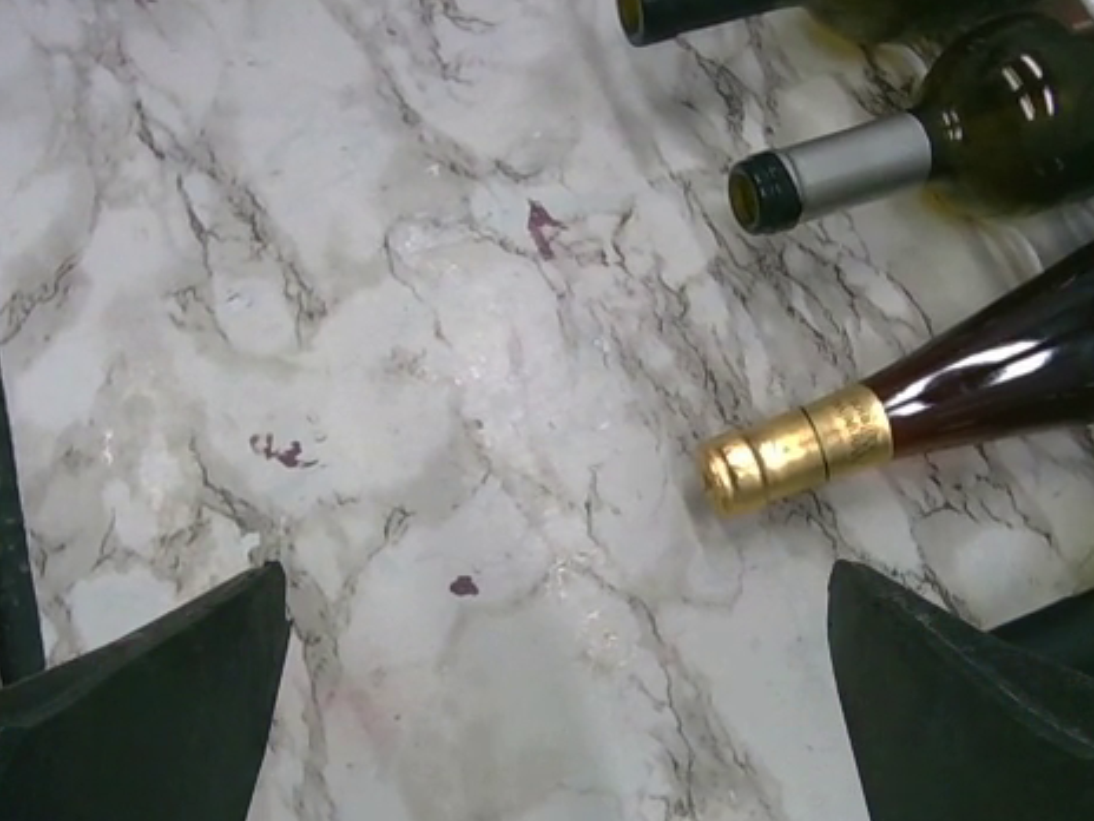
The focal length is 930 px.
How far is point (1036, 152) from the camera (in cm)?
32.9
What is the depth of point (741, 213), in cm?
33.6
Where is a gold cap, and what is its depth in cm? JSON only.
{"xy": [835, 437], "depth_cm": 31.2}
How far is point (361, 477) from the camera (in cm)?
33.3
